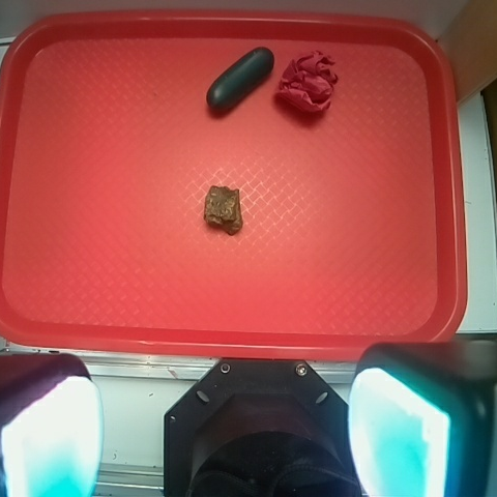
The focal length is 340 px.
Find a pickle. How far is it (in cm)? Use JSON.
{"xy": [240, 78], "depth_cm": 29.5}
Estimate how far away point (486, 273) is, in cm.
29.6
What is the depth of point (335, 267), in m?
0.295
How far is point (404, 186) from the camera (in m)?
0.301
